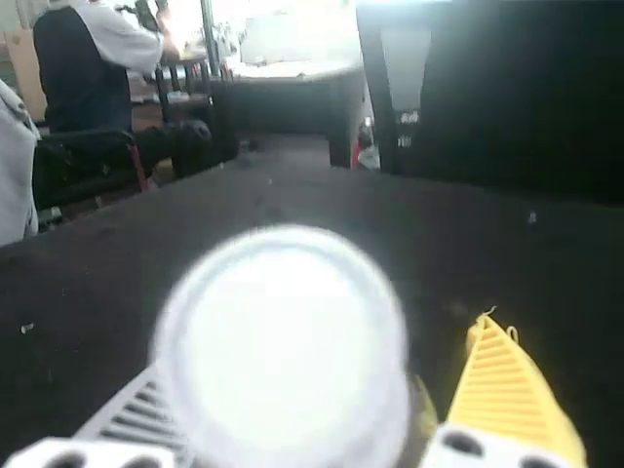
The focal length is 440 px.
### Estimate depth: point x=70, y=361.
Roughly 233 mm.

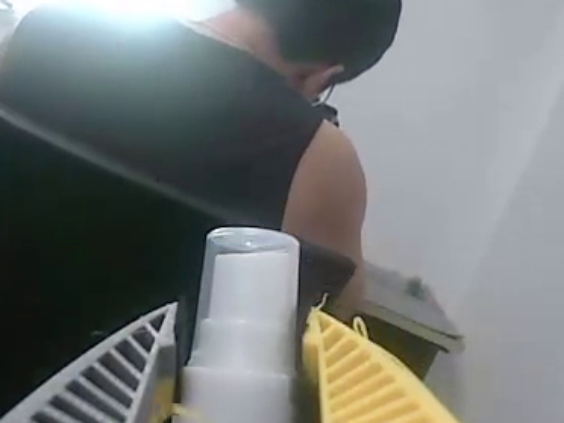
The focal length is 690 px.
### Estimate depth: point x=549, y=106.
Roughly 1775 mm.

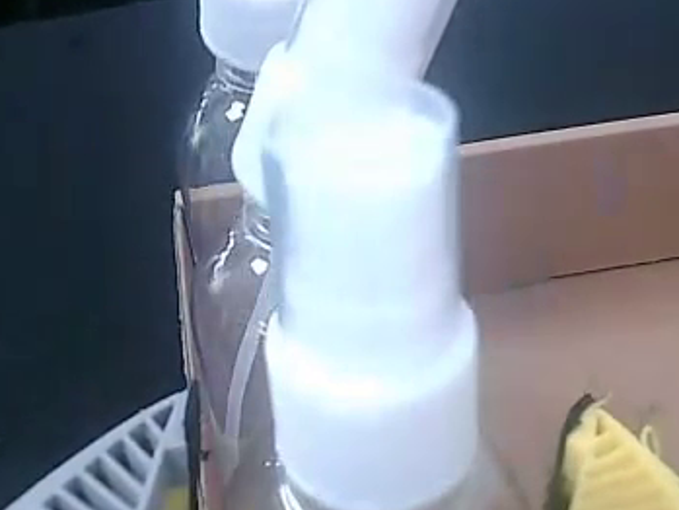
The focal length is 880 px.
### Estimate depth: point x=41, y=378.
Roughly 249 mm.

